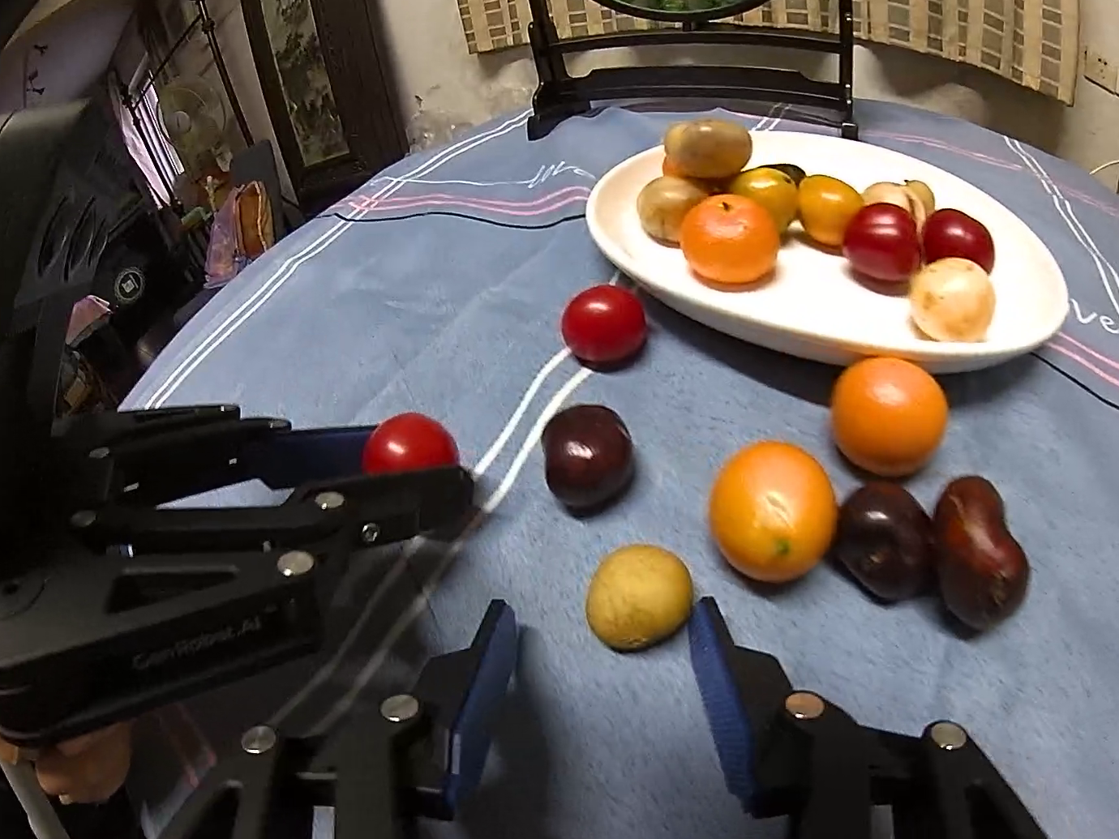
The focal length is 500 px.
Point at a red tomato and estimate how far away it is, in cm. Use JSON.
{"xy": [603, 321], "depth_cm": 17.9}
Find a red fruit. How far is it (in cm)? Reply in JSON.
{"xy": [883, 247], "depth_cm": 17.5}
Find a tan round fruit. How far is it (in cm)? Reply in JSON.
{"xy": [666, 200], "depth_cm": 21.6}
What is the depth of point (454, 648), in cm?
13.3
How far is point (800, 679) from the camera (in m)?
0.111
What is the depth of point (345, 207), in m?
0.375
